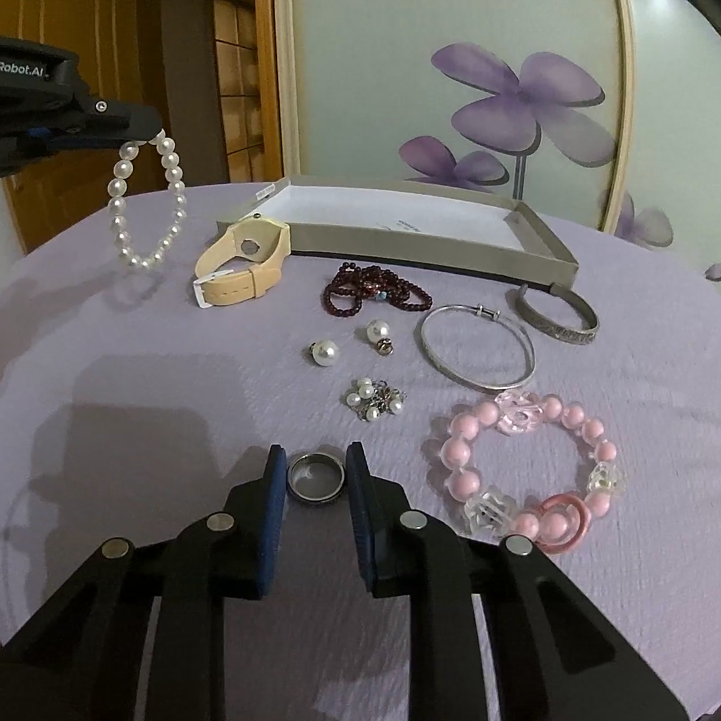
Q: How wide does the hand have to open to take the small cluster charm near x=372, y=399? Tell me briefly.
A: Approximately 0.02 m.
Q: What's nearer the camera in this picture, the small cluster charm near x=372, y=399 or the cream watch? Tell me briefly.
A: It looks like the small cluster charm is nearer.
Q: For the log: distance between the small cluster charm near x=372, y=399 and the shallow grey box near x=475, y=233? Tell me briefly.
A: approx 0.25 m
